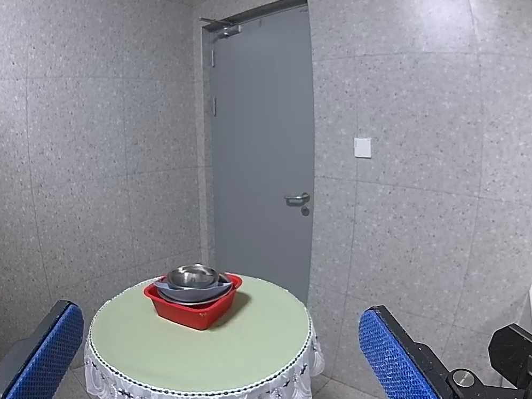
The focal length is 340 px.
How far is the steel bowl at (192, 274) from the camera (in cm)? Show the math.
Actual size ≈ 14.6 cm
Opposite edges: (166, 276), (219, 276)
Apparent size = 219 - 166 = 53 px
Distance from the camera = focal length × actual size / apparent size = 340 × 14.6 / 53 = 93.7 cm
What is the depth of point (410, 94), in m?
1.209
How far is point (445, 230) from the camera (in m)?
1.196
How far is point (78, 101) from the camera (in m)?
1.670
